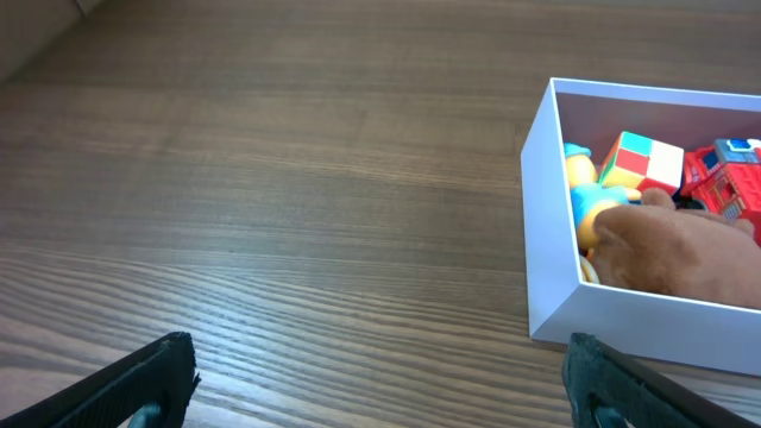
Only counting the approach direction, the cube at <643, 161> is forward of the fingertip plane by 23.2 cm.
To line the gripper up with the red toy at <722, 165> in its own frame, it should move 26.6 cm right and 2.4 cm down.
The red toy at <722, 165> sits 34.3 cm from the gripper's fingertips.
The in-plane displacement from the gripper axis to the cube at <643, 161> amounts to 21.6 cm right and 2.6 cm down.
